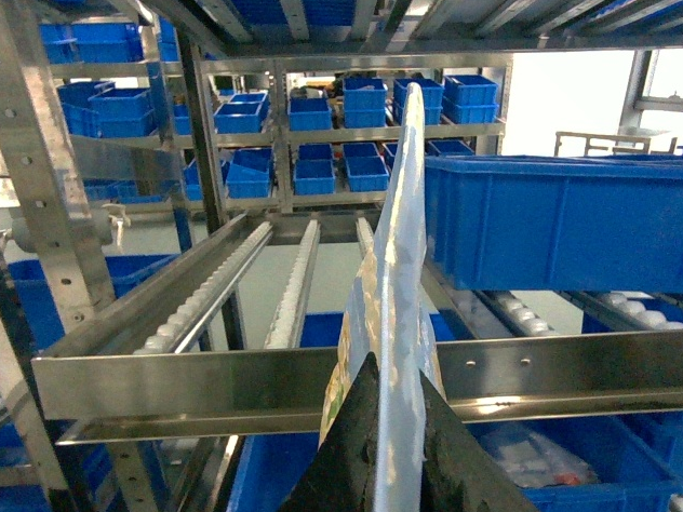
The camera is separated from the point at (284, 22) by 41.1 inches.
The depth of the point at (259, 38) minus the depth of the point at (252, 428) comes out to 26.0 inches.
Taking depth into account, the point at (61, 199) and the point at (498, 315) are 22.7 inches apart.
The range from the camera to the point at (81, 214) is 21.0 inches.
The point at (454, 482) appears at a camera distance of 2.4 inches.
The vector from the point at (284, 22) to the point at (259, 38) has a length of 4.5 inches.
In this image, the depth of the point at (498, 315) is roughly 23.7 inches.
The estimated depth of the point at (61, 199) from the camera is 19.8 inches.
